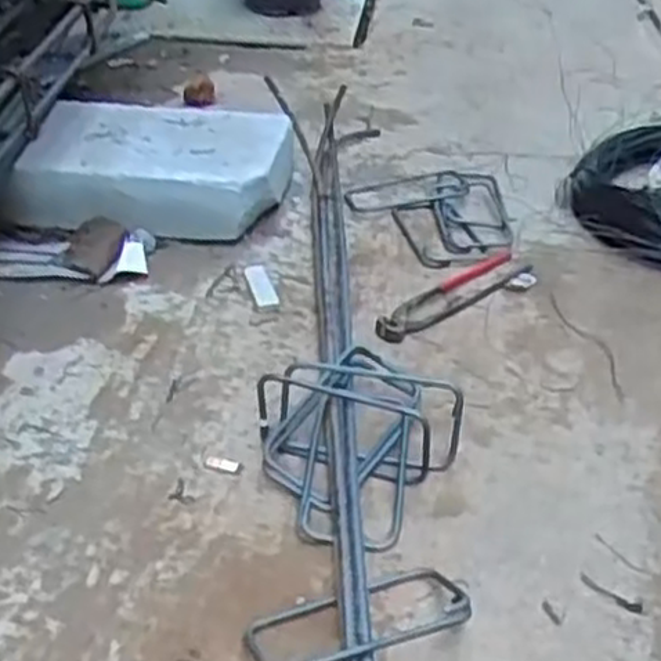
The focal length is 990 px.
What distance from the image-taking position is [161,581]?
69.7 centimetres

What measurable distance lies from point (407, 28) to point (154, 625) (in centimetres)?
122.8

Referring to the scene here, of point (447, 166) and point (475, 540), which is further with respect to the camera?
point (447, 166)

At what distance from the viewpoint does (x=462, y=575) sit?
27.62 inches

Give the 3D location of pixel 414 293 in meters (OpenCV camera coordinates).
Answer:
(0.084, -0.037, 0.991)

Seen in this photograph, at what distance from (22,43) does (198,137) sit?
264 mm

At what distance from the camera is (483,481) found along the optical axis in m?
0.777

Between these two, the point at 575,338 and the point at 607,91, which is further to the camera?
the point at 607,91

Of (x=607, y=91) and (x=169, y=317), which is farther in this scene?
(x=607, y=91)

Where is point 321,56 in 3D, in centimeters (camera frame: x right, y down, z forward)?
(-1.4, -43.6, 156.0)

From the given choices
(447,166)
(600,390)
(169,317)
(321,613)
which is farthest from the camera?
(447,166)

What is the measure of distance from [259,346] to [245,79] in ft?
2.324

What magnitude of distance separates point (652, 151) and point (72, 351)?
28.45 inches

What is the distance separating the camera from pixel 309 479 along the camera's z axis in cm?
77.2

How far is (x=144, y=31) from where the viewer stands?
1592 millimetres

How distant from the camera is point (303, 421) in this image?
80.9 centimetres

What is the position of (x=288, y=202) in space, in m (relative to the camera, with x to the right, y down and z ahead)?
(-0.050, -0.152, 1.168)

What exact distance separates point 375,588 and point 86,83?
3.187 ft

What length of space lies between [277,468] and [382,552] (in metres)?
0.113

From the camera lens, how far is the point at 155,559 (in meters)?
0.714

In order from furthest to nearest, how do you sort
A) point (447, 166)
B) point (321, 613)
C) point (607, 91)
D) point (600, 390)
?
point (607, 91) > point (447, 166) > point (600, 390) > point (321, 613)

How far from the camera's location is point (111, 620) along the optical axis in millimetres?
671

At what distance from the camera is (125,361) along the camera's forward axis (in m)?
0.898
